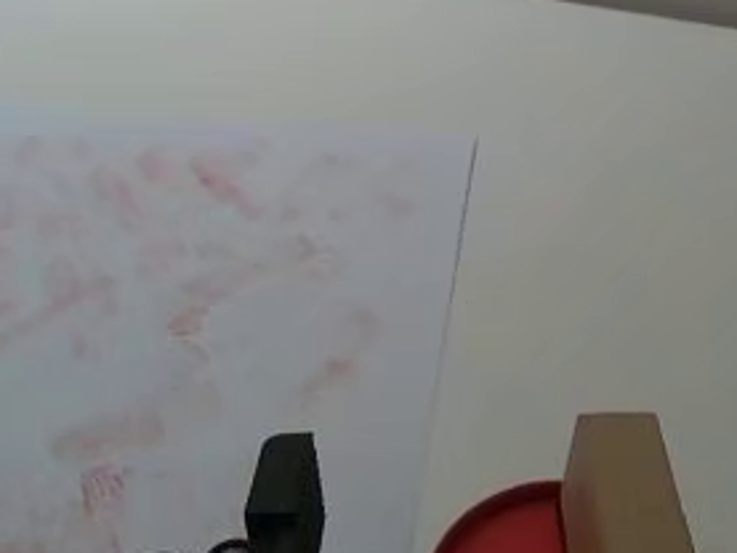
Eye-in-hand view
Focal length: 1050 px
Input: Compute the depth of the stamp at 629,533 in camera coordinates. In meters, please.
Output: 0.201
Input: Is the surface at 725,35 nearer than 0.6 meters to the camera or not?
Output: Yes
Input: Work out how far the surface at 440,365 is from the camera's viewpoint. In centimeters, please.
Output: 29.2
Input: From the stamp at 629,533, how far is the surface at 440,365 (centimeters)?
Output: 9.9
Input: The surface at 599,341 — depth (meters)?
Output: 0.298
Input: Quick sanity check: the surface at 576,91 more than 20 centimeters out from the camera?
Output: Yes
